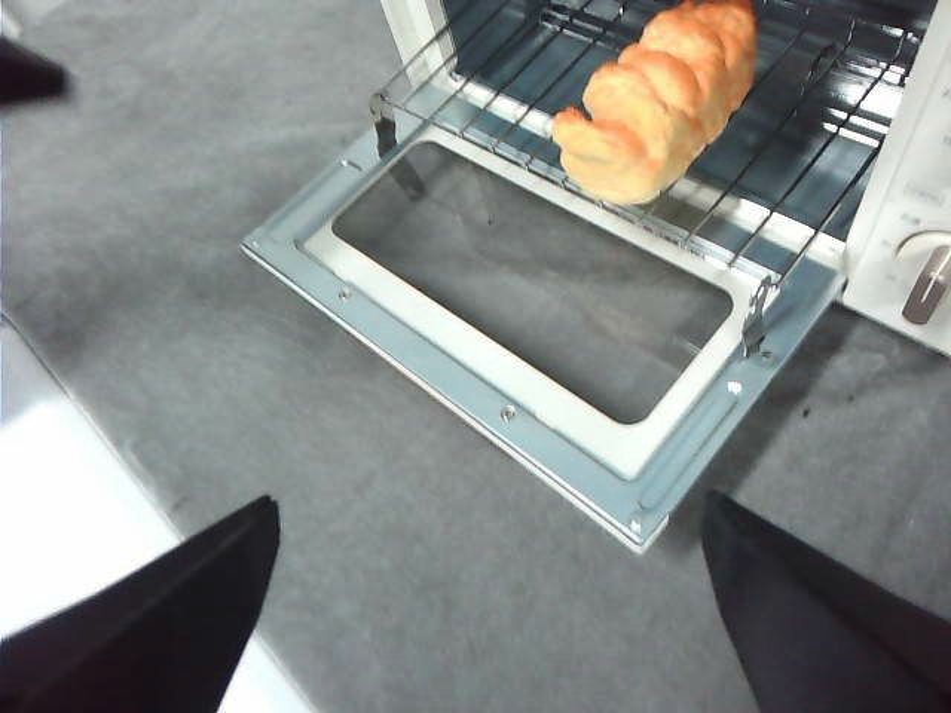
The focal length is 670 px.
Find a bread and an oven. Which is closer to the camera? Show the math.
Bread: at (659, 103), depth ≈ 29.0 cm
Oven: at (602, 334), depth ≈ 37.8 cm
Depths: 29.0 < 37.8
Answer: bread
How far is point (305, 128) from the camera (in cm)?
52.1
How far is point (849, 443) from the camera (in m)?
0.319
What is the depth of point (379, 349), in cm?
37.1
